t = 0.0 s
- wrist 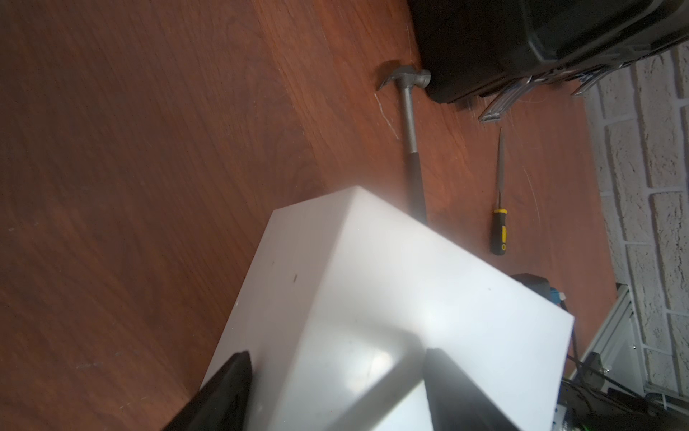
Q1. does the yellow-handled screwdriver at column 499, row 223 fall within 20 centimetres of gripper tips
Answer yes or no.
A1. no

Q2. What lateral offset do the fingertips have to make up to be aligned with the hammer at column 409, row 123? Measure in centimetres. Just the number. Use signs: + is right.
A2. +7.8

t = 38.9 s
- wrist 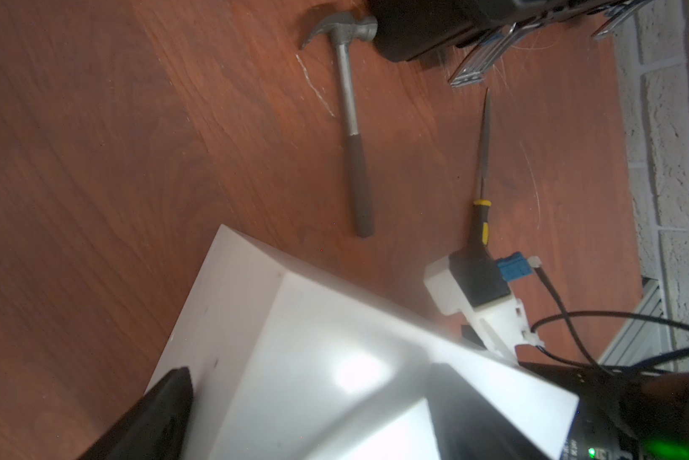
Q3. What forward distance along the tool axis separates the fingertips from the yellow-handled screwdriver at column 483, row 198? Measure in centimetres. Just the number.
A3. 22.3

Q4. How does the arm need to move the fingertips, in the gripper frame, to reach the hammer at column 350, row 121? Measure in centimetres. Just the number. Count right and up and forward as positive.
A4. [+3.2, +4.5, +18.0]

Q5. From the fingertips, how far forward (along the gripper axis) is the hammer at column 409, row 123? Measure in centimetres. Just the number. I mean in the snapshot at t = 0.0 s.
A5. 22.1

